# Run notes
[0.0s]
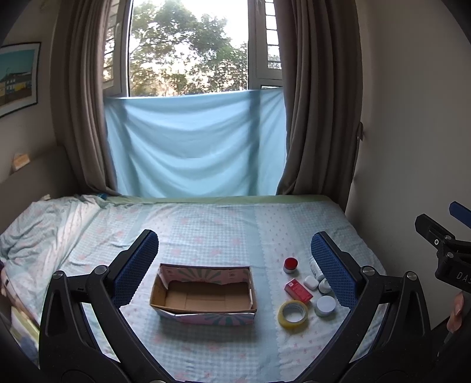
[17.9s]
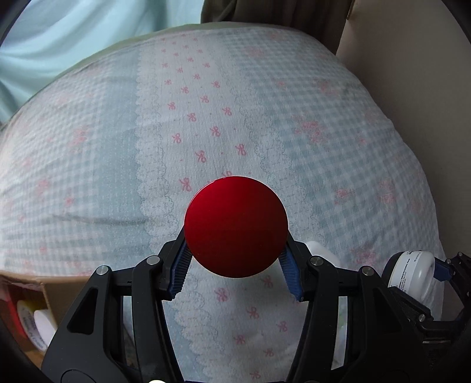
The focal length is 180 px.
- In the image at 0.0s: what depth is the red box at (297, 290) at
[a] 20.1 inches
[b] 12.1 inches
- a
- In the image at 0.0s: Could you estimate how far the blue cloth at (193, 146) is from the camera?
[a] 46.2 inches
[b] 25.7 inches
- a
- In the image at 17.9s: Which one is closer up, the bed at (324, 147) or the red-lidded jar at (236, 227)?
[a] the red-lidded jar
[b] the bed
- a
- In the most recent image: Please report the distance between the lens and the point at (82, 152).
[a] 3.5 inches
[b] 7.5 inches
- b
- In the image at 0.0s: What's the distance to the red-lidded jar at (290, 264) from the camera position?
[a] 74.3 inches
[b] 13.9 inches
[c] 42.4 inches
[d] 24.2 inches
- d
